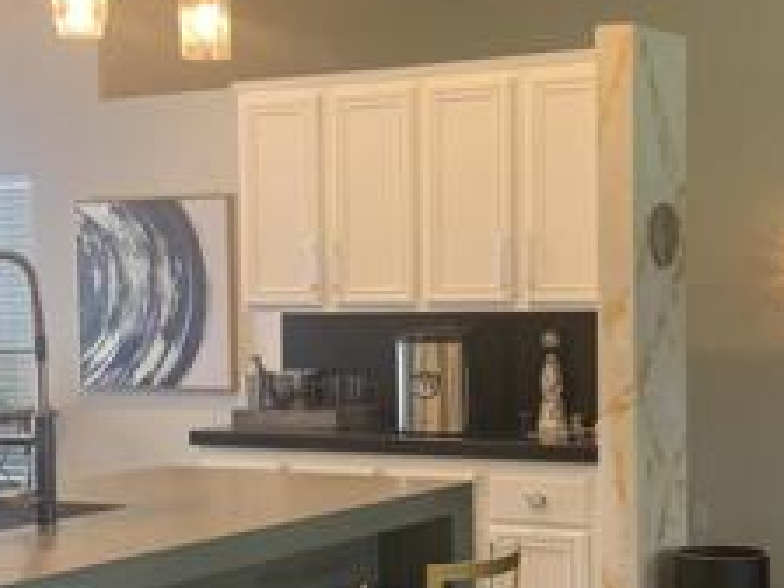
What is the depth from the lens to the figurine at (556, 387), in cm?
560.3
